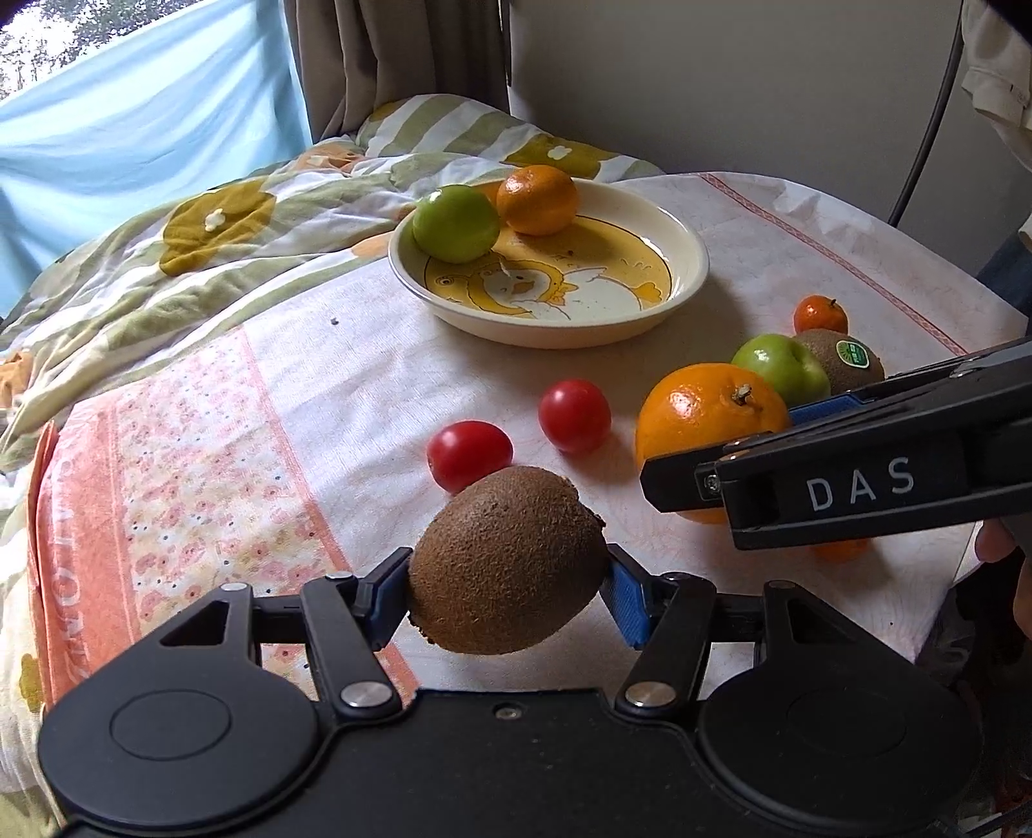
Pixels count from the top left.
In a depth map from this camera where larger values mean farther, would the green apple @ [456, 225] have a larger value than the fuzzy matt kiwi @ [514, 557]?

Yes

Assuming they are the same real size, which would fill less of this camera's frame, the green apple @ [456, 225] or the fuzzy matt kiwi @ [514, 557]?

The green apple

